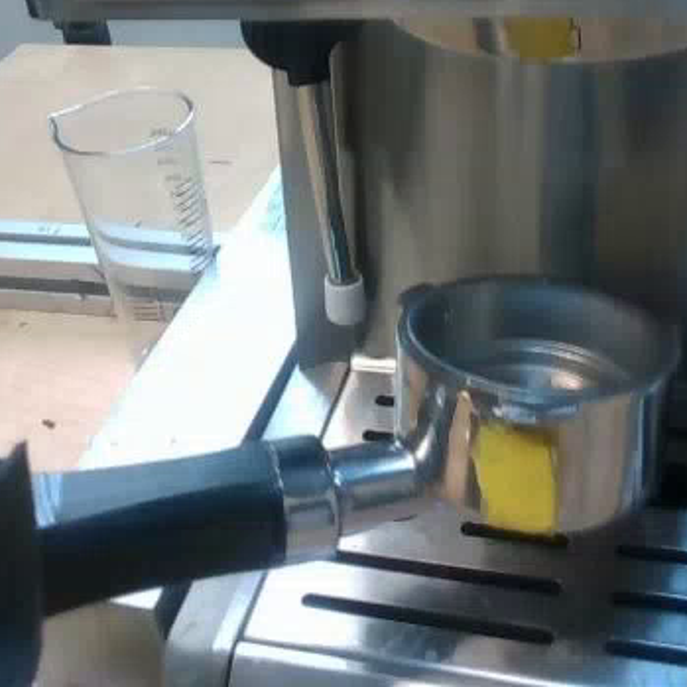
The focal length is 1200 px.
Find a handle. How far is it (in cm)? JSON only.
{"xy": [245, 508], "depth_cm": 24.6}
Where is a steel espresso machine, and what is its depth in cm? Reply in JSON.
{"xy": [595, 8], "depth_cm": 19.9}
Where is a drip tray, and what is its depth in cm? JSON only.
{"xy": [434, 597], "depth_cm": 31.5}
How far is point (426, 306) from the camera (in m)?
0.291
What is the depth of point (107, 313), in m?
0.539
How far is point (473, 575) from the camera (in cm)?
32.3
